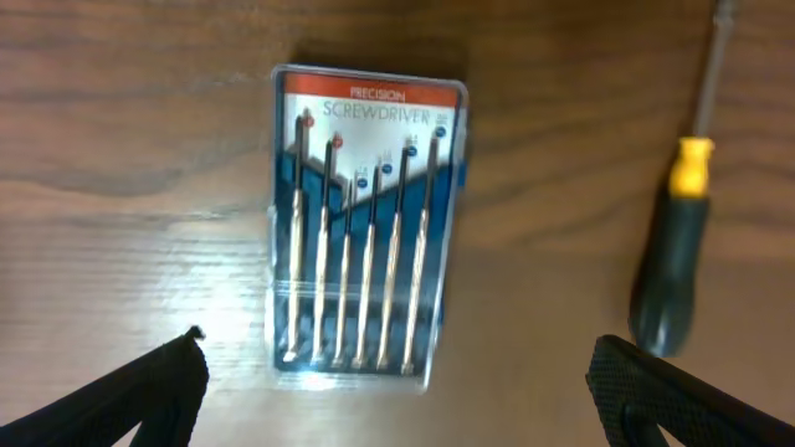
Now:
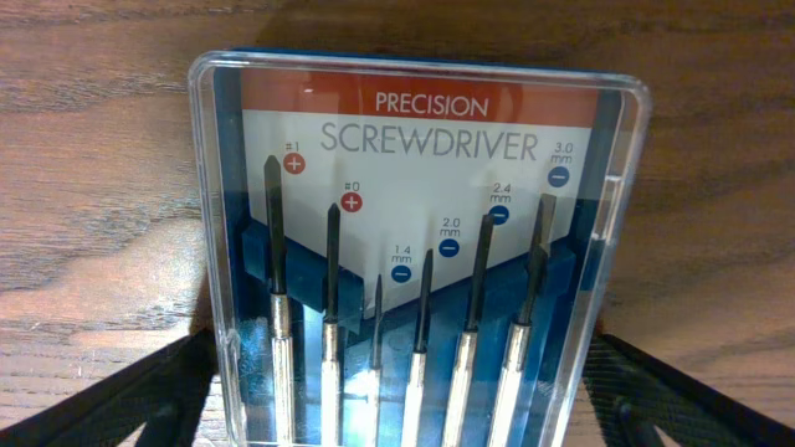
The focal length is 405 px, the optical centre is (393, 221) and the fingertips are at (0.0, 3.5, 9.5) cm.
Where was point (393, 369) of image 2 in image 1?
[358, 235]
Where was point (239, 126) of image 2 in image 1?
[282, 101]
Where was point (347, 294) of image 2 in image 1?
[334, 192]
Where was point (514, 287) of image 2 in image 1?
[420, 189]
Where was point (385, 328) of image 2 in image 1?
[353, 212]
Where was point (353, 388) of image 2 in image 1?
[335, 246]
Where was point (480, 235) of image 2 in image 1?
[401, 160]
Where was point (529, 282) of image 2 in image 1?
[427, 185]
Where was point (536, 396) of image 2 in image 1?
[435, 254]
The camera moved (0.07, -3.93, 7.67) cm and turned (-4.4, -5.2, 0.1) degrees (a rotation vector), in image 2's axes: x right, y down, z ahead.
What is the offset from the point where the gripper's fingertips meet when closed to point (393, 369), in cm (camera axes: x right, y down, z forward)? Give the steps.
In image 1: (358, 235)
Lens distortion: small
Without the rotation = (358, 235) rotated by (4.4, 5.2, -0.1) degrees = (395, 204)
Disparity in y = 204 − 369 = -165 px
Pixels from centre = 204 − 221 = -17 px
Depth = (focal length × move down − pixels from centre × move ahead) / disparity = (405 × (-3.93) − (-17) × 7.67) / (-165) = (-1591.65 − (-130.39)) / (-165) = -1461.26 / (-165) = 8.9 cm
Right of the camera = (x − centre x) × depth / focal length = (393 − 393) × 8.9 / 405 = 0.0 cm
Down from the camera = (y − centre y) × depth / focal length = (369 − 221) × 8.9 / 405 = 3.3 cm
Offset = (right, down, depth) − fingertips = (0.0, 3.3, 8.9) − (0.0, 3.5, 9.5) = (0.0, -0.2, -0.6) cm
If I closed now, would that point be between the fingertips? yes
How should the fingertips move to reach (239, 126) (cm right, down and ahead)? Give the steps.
In image 1: (282, 101)
Lens distortion: small
Without the rotation = (282, 101) rotated by (4.4, 5.2, -0.1) degrees = (318, 69)
Disparity in x = 318 − 239 = 79 px
Pixels from centre = 318 − 393 = -75 px
Depth = (focal length × move right − pixels from centre × move ahead) / disparity = (405 × 0.07 − (-75) × 7.67) / 79 = (28.35 − (-575.25)) / 79 = 603.6 / 79 = 7.6 cm
Right of the camera = (x − centre x) × depth / focal length = (239 − 393) × 7.6 / 405 = -2.9 cm
Down from the camera = (y − centre y) × depth / focal length = (126 − 221) × 7.6 / 405 = -1.8 cm
Offset = (right, down, depth) − fingertips = (-2.9, -1.8, 7.6) − (0.0, 3.5, 9.5) = (-2.9, -5.3, -1.9) cm
If I closed now, would that point be between the fingertips? no
